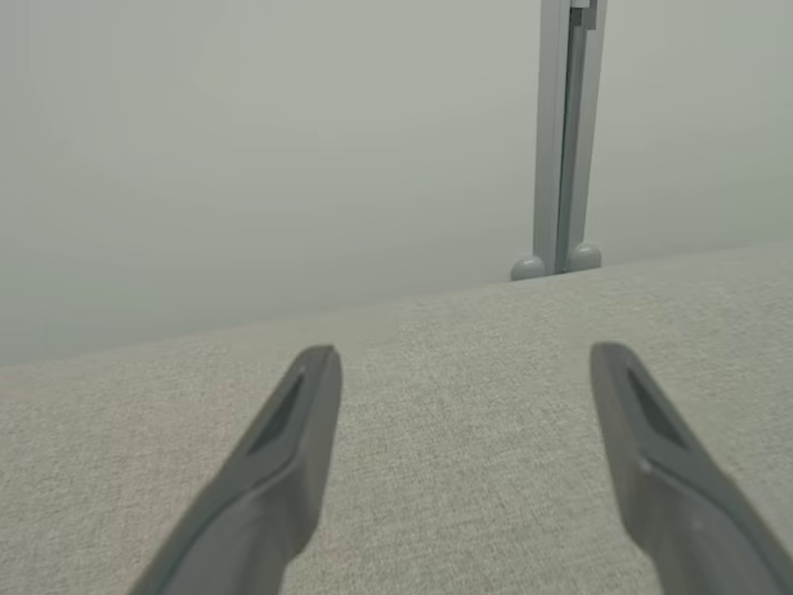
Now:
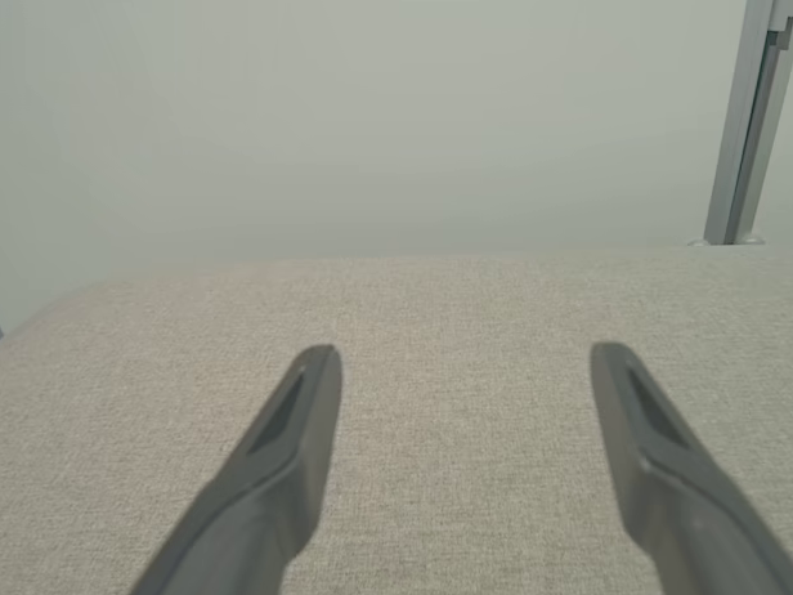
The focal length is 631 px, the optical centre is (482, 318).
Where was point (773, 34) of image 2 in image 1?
[576, 11]
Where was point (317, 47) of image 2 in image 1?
out of view
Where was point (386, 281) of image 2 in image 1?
[39, 418]
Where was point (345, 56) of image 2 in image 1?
[20, 65]
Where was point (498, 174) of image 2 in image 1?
[271, 204]
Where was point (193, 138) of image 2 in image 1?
out of view
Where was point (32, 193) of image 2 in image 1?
out of view
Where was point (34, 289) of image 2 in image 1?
out of view
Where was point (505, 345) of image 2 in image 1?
hidden
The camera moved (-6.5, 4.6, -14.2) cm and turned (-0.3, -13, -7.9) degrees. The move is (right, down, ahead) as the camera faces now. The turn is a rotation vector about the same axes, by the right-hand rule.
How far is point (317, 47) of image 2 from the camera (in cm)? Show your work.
In image 1: out of view, so can't triangulate
Estimated depth ~ 68.1 cm
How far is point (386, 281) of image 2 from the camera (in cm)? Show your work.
In image 1: (39, 418)
Lens distortion: too large to triangulate
Estimated depth ~ 45.2 cm
